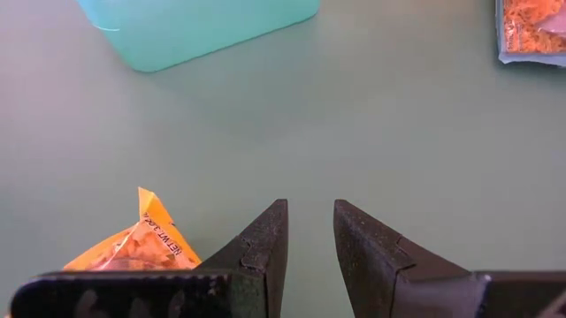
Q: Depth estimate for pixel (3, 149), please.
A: 18.2cm
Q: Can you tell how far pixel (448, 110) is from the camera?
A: 22.8cm
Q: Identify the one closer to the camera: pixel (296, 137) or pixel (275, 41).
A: Pixel (296, 137)
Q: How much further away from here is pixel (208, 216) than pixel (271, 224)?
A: 9.5cm
